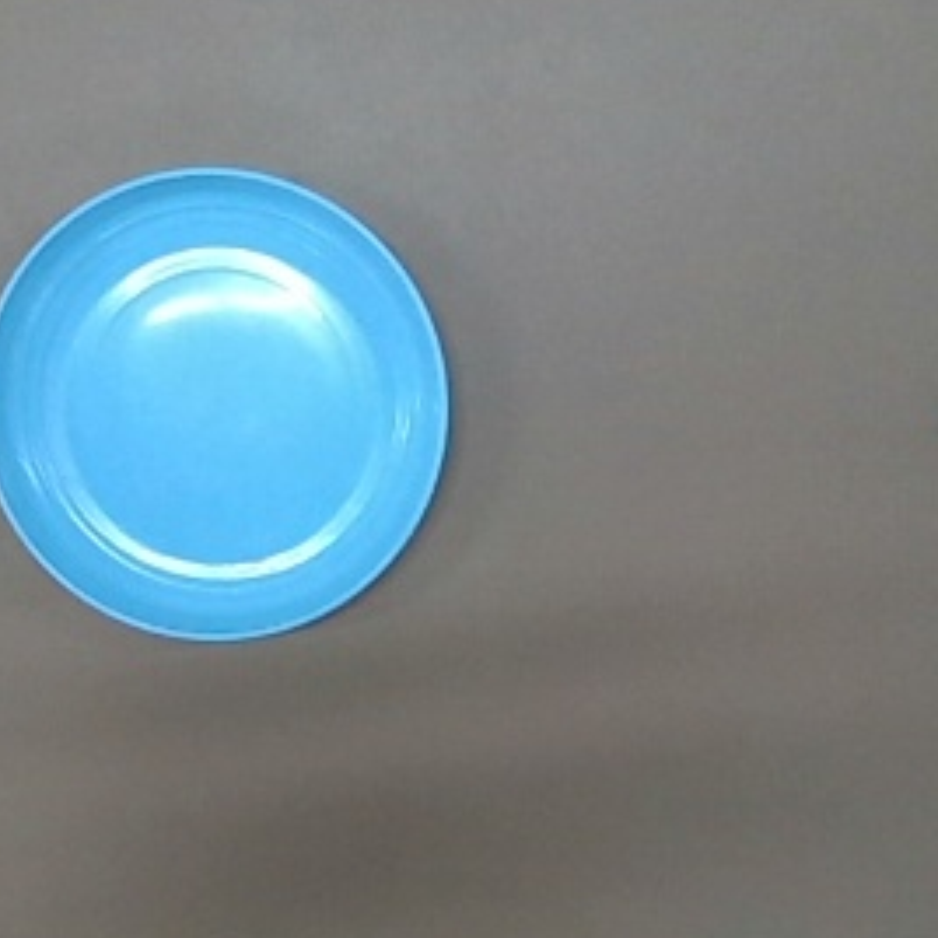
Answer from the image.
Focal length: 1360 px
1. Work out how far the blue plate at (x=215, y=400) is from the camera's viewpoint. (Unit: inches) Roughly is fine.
That's 23 in.
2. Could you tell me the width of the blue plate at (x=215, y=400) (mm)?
Looks like 198 mm.
